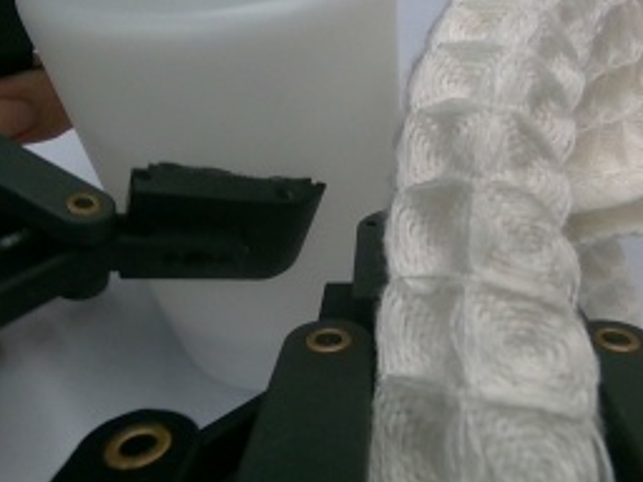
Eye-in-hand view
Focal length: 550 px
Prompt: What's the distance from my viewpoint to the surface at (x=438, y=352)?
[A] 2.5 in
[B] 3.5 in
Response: A

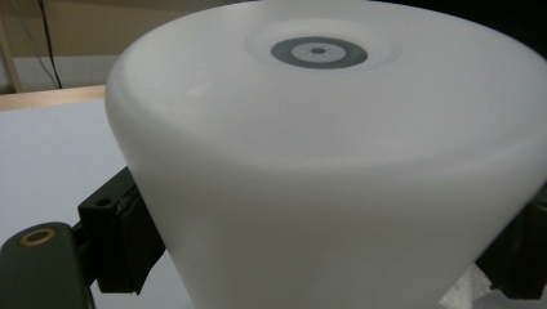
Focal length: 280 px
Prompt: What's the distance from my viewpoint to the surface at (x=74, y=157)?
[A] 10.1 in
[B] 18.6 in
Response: A

